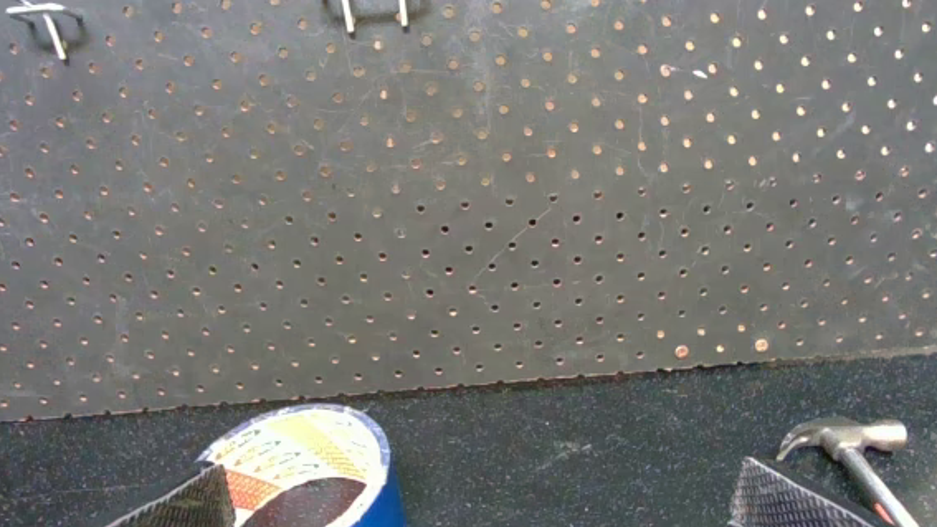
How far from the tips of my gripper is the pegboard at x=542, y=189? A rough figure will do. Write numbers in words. Twenty-three centimetres.
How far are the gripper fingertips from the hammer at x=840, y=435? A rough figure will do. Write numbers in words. Twenty-six centimetres.
